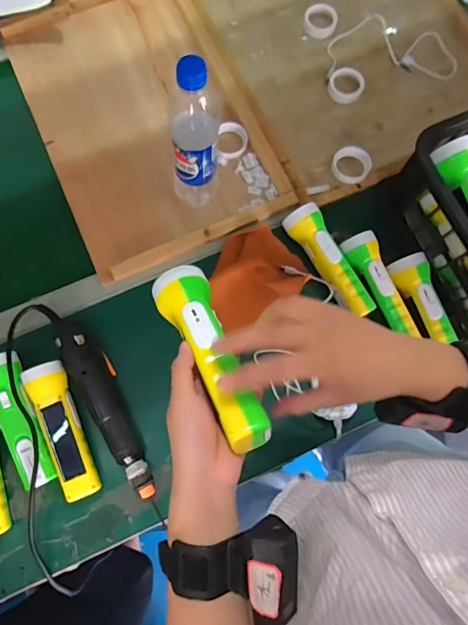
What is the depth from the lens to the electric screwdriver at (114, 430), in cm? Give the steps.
Opposite edges: (68, 321), (163, 524)
True size across the line of sight ≈ 28.5 cm
Size in the image = sqrt((163 - 68)^2 + (524 - 321)^2) = 224 px
Focal length ≈ 440 px
Depth = focal length * true size / size in the image = 440 * 28.5 / 224 = 56.0 cm
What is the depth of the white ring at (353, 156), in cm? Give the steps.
Opposite edges: (330, 165), (372, 165)
True size across the line of sight ≈ 6.2 cm
Size in the image = 372 - 330 = 42 px
Depth = focal length * true size / size in the image = 440 * 6.2 / 42 = 65.0 cm
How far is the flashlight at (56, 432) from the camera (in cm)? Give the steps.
Opposite edges: (38, 365), (88, 497)
True size across the line of sight ≈ 17.8 cm
Size in the image = sqrt((88 - 38)^2 + (497 - 365)^2) = 141 px
Depth = focal length * true size / size in the image = 440 * 17.8 / 141 = 55.5 cm
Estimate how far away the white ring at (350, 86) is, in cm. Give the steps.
Opposite edges: (326, 85), (365, 85)
True size across the line of sight ≈ 6.0 cm
Size in the image = 365 - 326 = 39 px
Depth = focal length * true size / size in the image = 440 * 6.0 / 39 = 67.7 cm
